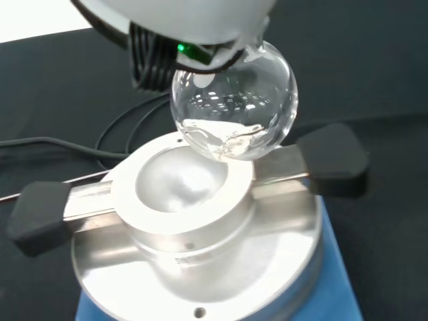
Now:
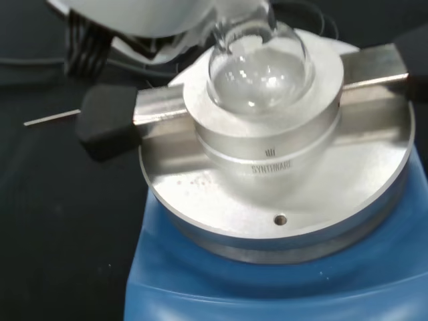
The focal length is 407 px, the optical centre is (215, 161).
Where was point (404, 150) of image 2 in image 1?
[312, 238]
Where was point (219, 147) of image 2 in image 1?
[144, 241]
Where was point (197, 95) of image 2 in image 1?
[124, 192]
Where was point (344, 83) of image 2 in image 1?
[255, 180]
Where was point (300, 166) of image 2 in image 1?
[220, 255]
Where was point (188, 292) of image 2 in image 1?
out of view
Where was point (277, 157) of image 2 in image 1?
[198, 249]
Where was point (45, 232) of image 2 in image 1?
out of view
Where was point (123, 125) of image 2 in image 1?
[53, 222]
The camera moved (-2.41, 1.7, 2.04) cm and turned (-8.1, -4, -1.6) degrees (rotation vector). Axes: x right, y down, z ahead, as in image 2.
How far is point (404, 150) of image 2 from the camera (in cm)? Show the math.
In image 1: (312, 238)
Lens distortion: small
Without the rotation = (312, 238) rotated by (8.1, 4, 1.6) degrees = (339, 184)
Disparity in x = 339 − 404 = -65 px
Pixels from centre = 339 − 215 = 124 px
Depth = (focal length × move right − pixels from centre × move ahead) ÷ disparity = (407 × (-2.41) − 124 × 2.04) ÷ (-65) = (-980.87 − 252.96) ÷ (-65) = -1233.83 ÷ (-65) = 19.0 cm
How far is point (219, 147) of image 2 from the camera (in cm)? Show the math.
In image 1: (144, 241)
Lens distortion: small
Without the rotation = (144, 241) rotated by (8.1, 4, 1.6) degrees = (173, 180)
Disparity in x = 173 − 219 = -46 px
Pixels from centre = 173 − 215 = -42 px
Depth = (focal length × move right − pixels from centre × move ahead) ÷ disparity = (407 × (-2.41) − (-42) × 2.04) ÷ (-46) = (-980.87 − (-85.68)) ÷ (-46) = -895.19 ÷ (-46) = 19.5 cm
